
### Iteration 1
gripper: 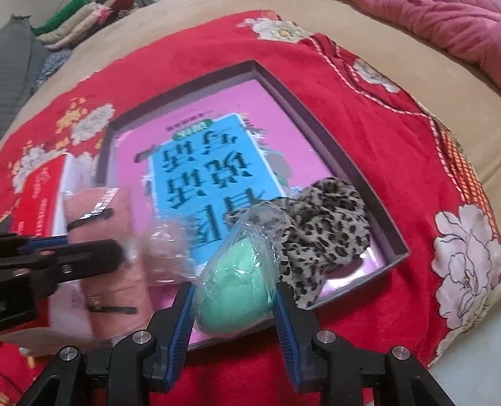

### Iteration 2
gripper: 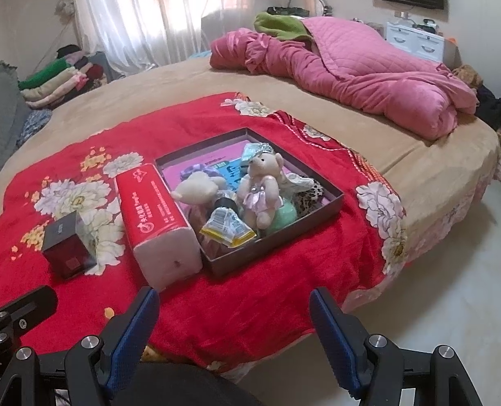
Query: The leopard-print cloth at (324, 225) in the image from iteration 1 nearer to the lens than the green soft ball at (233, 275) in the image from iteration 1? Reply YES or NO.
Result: NO
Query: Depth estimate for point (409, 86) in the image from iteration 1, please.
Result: 275 millimetres
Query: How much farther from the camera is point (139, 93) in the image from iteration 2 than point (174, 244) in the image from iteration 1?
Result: 942 millimetres
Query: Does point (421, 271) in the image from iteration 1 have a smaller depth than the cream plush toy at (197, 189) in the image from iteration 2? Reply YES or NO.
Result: YES
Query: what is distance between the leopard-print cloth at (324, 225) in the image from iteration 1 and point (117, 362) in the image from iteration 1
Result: 142 millimetres
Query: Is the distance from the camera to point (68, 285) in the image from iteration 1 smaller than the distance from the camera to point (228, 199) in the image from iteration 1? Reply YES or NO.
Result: YES
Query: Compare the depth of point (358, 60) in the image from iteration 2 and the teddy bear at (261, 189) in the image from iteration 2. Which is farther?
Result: point (358, 60) in the image from iteration 2
